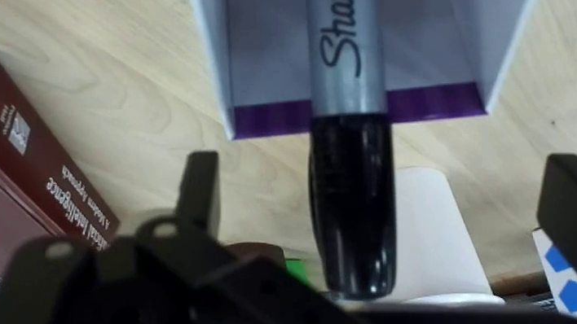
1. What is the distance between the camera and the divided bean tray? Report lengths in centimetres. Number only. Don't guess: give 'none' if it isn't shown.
none
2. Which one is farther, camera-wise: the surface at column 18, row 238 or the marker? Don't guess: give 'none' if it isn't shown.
surface at column 18, row 238
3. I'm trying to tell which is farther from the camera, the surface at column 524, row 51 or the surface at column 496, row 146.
surface at column 496, row 146
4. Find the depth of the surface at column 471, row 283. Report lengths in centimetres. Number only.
34.4
